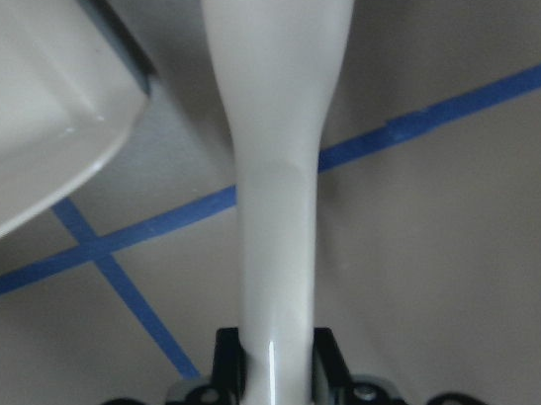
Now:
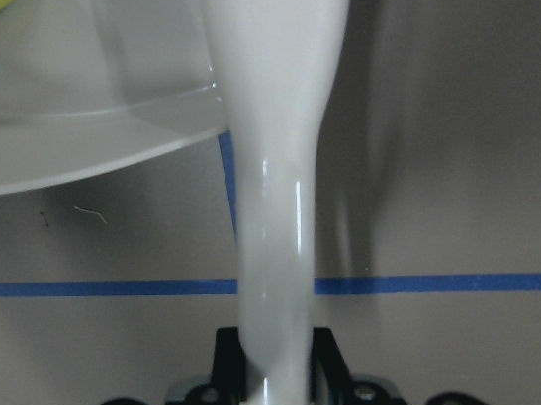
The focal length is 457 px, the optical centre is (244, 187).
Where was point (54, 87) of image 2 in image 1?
out of view
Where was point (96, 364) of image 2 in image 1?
out of view
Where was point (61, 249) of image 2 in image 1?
out of view
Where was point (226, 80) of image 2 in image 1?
moved
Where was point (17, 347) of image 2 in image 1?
out of view
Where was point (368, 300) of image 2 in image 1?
[214, 223]
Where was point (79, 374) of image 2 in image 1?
out of view
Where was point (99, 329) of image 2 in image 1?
out of view
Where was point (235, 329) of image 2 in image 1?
on the gripper
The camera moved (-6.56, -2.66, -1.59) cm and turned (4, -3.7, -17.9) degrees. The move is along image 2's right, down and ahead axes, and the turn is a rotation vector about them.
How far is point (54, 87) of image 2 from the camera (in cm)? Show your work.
Match in image 1: out of view, so can't triangulate
Depth ≈ 18.4 cm
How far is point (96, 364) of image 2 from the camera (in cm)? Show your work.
Match in image 1: out of view, so can't triangulate
Depth ≈ 26.8 cm
